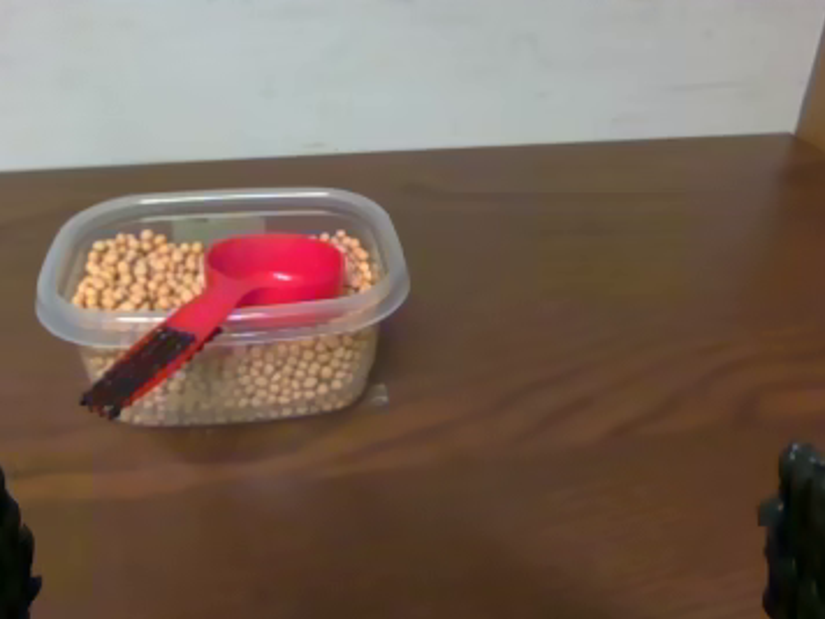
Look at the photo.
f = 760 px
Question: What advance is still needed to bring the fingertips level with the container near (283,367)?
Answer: 20.4 centimeters.

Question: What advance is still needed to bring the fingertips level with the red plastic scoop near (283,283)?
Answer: 24.1 centimeters.

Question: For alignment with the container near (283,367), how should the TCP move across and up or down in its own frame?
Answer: It's 4.3 centimeters left and 10.0 centimeters down in the gripper's frame.

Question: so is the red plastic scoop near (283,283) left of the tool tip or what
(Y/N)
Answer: Y

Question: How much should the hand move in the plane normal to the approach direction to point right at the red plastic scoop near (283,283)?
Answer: Go 4.7 centimeters left and 7.8 centimeters down.

